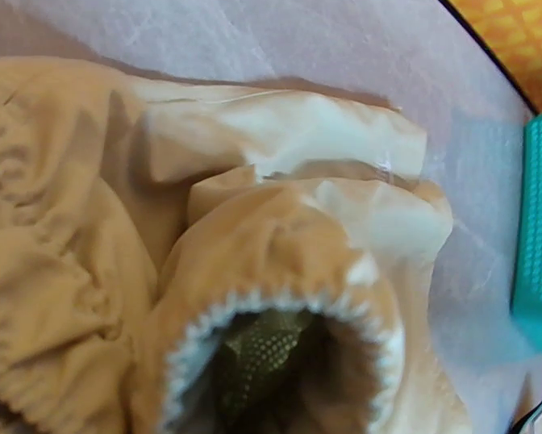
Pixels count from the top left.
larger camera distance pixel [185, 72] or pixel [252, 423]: pixel [185, 72]
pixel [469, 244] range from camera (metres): 0.509
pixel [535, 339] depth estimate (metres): 0.620
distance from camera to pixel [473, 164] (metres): 0.528
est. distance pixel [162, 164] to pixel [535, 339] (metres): 0.575
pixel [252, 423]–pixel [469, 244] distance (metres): 0.479
